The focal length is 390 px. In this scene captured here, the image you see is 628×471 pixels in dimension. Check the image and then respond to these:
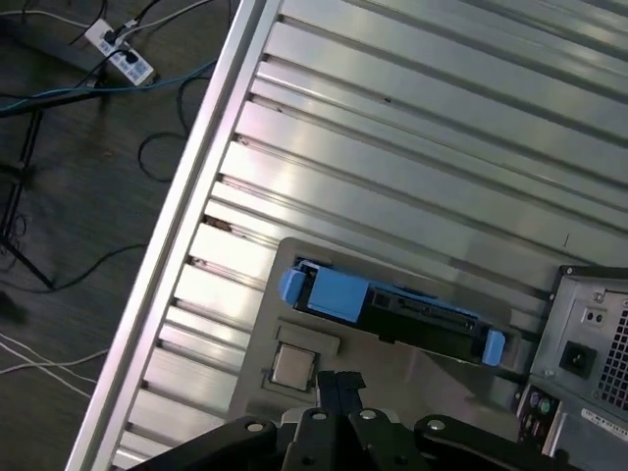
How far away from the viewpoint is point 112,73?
1.199 meters

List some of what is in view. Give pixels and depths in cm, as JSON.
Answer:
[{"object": "blue-capped bar", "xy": [392, 308], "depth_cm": 19.9}]

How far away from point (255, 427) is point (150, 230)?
1190 millimetres

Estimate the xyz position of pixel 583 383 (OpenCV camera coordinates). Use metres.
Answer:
(0.213, 0.112, 0.301)

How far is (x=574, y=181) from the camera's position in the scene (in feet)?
1.178

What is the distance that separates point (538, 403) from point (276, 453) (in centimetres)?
30.0

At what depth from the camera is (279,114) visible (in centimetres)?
36.0

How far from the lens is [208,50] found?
3.996 ft

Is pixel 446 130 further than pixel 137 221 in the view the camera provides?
No

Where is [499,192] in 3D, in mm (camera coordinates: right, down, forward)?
(174, -44, 358)

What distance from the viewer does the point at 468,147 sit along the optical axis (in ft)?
1.181

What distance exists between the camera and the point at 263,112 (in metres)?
0.360

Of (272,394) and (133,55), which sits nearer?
(272,394)

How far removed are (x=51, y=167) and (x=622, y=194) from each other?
138.7 cm

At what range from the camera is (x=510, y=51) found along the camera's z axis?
36.3 centimetres

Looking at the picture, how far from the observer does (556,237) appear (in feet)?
1.171

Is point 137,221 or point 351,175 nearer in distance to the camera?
point 351,175

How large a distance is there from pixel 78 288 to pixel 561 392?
127.2cm
